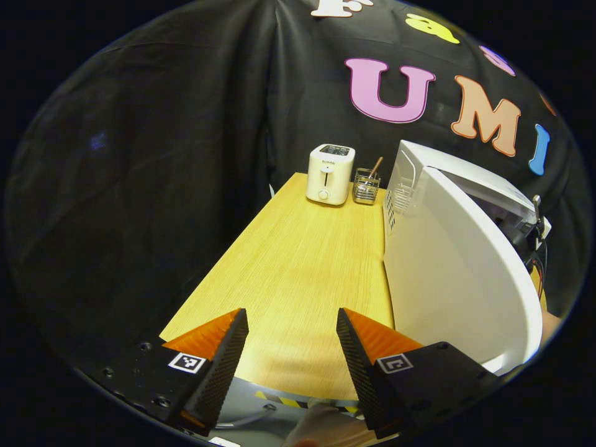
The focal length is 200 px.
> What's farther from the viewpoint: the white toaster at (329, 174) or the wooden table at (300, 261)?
white toaster
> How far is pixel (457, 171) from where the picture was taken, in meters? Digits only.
0.266
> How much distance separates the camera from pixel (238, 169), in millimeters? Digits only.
621
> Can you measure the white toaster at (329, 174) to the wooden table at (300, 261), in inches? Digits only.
10.9
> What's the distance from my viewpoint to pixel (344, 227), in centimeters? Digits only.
49.4
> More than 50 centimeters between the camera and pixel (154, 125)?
No
